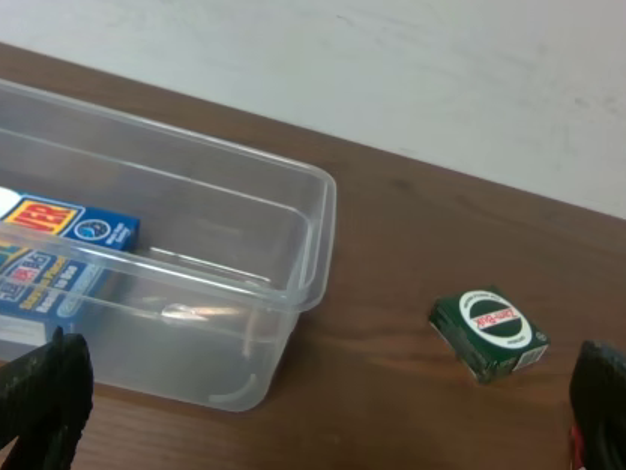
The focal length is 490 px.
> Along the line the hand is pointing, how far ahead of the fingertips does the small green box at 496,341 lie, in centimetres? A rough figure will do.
20 centimetres
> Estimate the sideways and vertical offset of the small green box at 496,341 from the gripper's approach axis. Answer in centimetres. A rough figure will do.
11 centimetres to the right and 16 centimetres down
